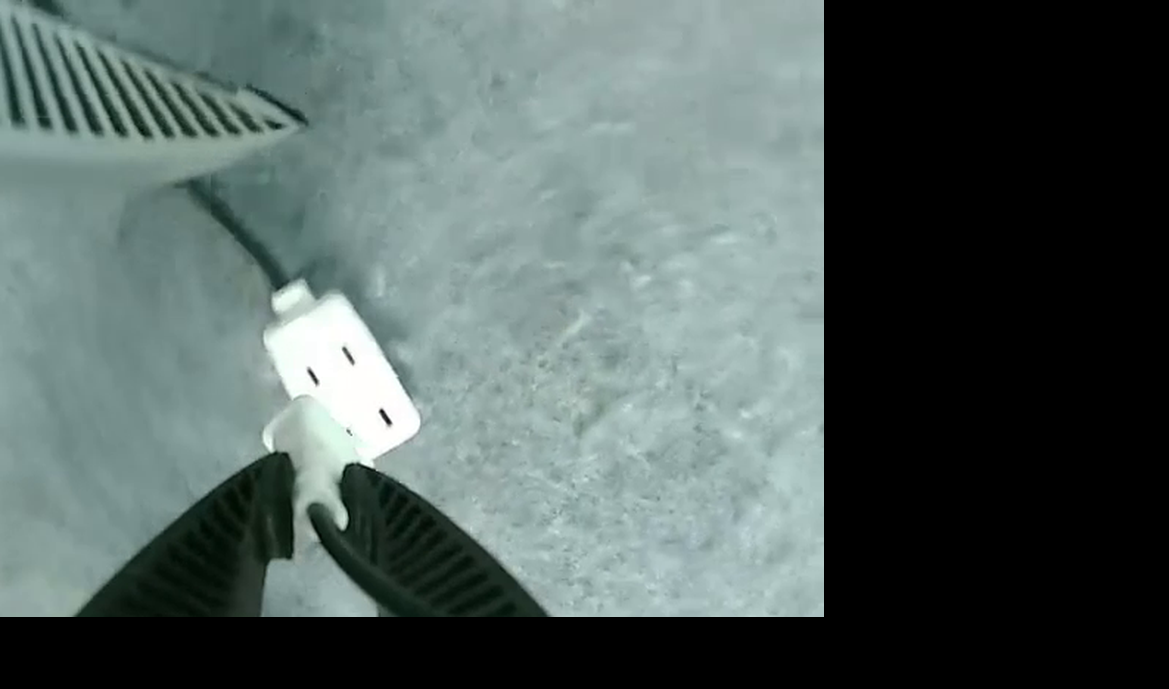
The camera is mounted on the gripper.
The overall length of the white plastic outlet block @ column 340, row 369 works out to 60mm.
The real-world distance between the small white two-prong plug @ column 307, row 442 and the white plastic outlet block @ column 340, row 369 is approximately 67mm.
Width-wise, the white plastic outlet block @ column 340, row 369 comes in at 31mm.
